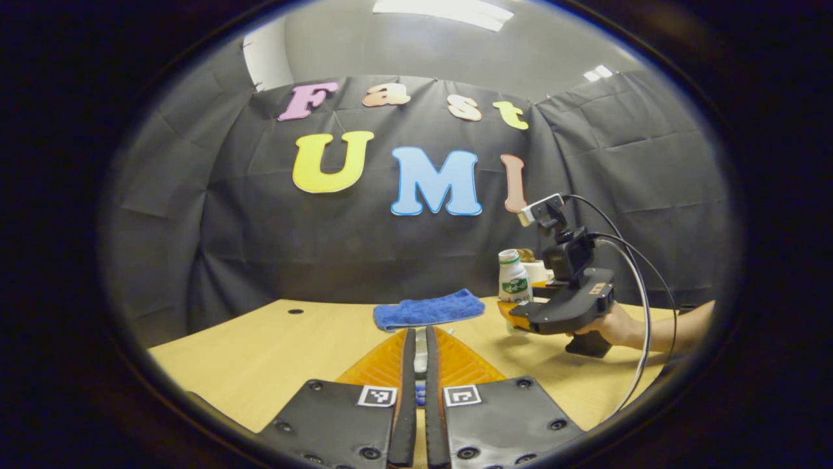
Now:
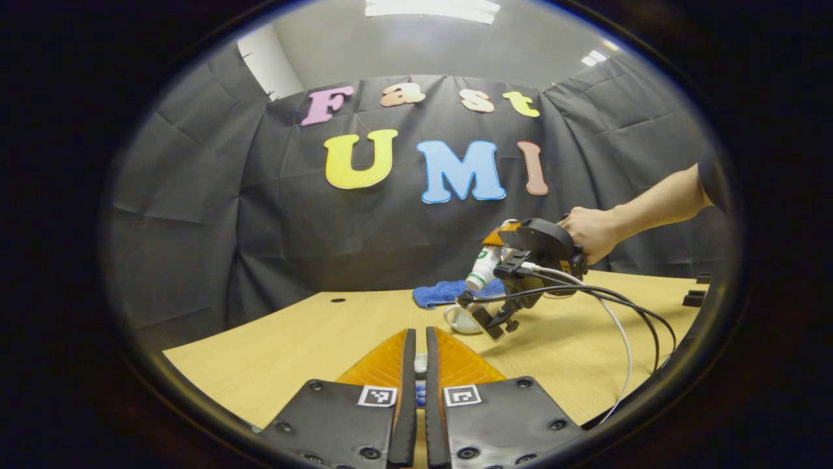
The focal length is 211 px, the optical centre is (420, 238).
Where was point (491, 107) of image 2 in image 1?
[478, 115]
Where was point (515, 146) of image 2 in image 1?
[498, 159]
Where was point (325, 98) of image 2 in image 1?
[308, 93]
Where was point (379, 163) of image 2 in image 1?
[349, 167]
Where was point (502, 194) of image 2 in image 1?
[478, 210]
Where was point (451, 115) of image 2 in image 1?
[434, 121]
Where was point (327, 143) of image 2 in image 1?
[299, 141]
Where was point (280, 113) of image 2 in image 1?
[260, 106]
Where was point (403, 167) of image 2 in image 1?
[375, 173]
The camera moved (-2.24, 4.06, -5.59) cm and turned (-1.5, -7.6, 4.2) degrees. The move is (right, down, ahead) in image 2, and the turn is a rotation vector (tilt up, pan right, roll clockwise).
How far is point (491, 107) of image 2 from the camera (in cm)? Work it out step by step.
In image 1: (478, 115)
Lens distortion: too large to triangulate
Depth by eye ≈ 88.5 cm
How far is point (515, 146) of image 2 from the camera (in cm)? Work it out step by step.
In image 1: (498, 159)
Lens distortion: too large to triangulate
Depth by eye ≈ 86.9 cm
